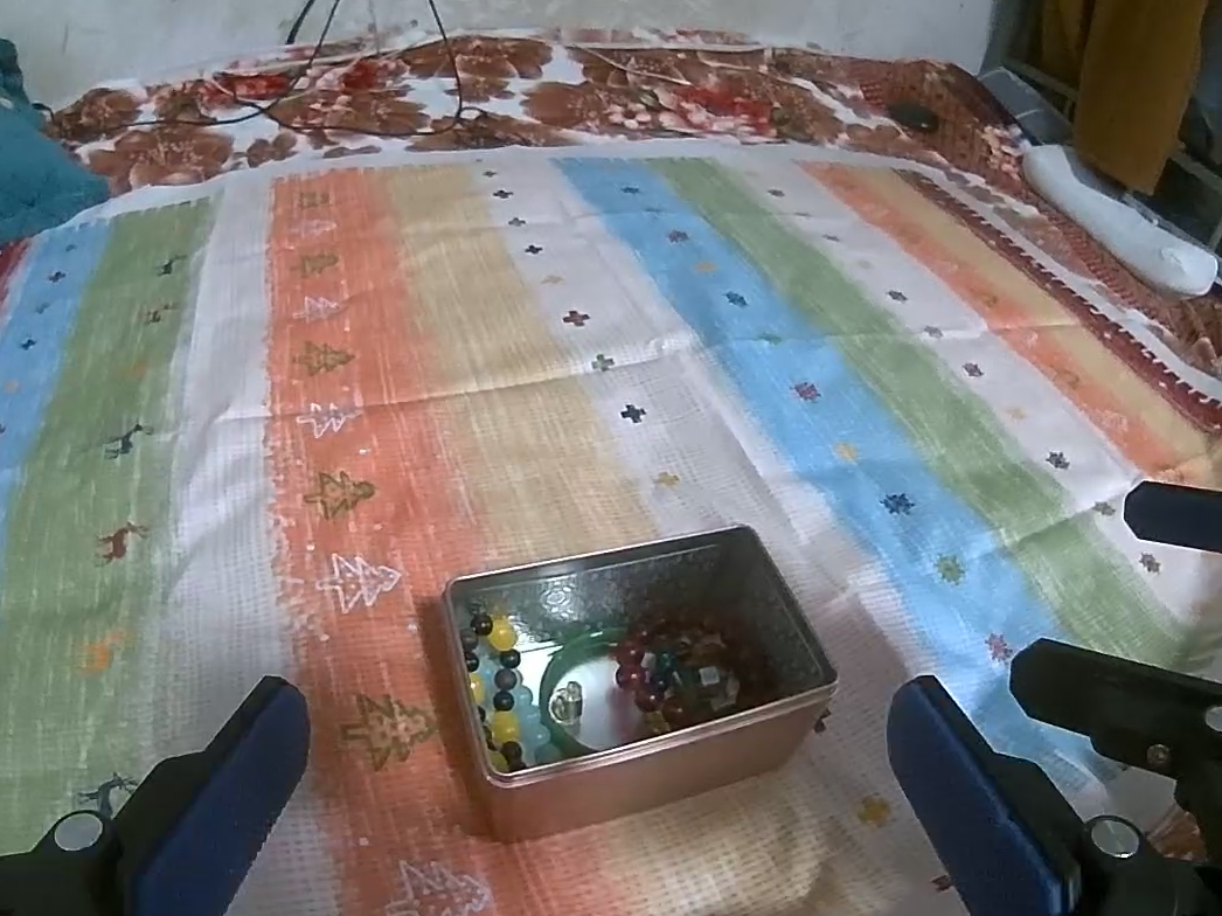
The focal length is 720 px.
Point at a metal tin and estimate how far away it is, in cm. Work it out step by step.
Position in the image: (723, 573)
Edge pixels: (610, 551), (664, 803)
Size in the image = √((664 − 610)² + (803 − 551)²) = 258 px
Actual size ≈ 11.1 cm
Distance = focal length × actual size / size in the image = 720 × 11.1 / 258 = 31.0 cm
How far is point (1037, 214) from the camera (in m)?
0.931
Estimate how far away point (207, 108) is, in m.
0.779
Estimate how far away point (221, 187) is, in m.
0.663
